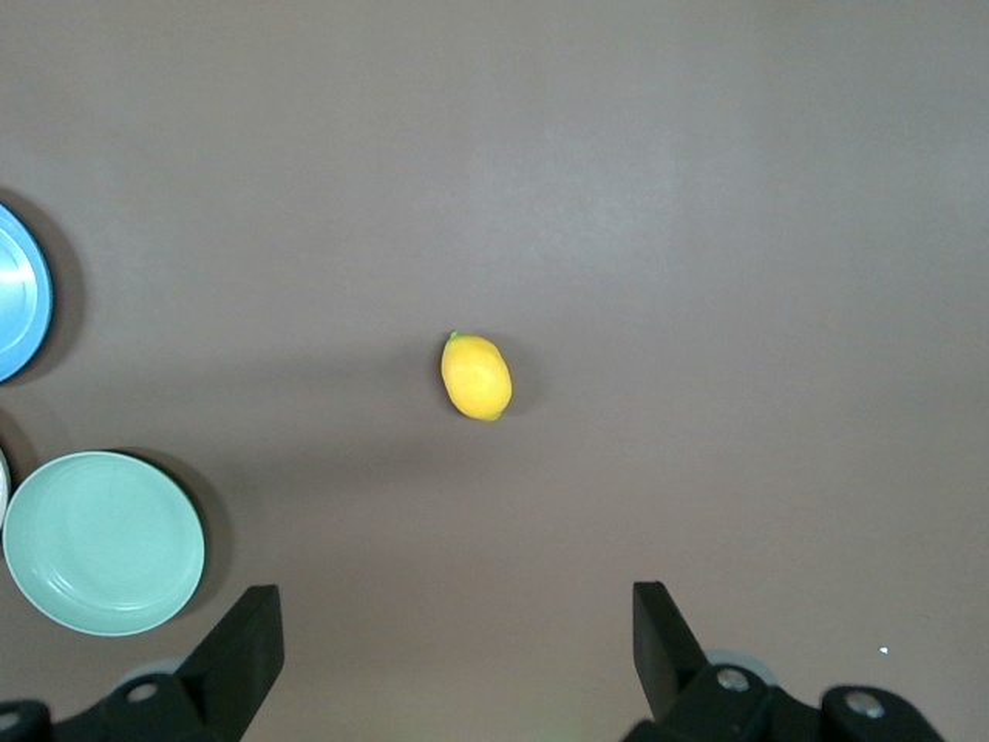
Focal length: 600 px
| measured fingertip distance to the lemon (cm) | 39 |
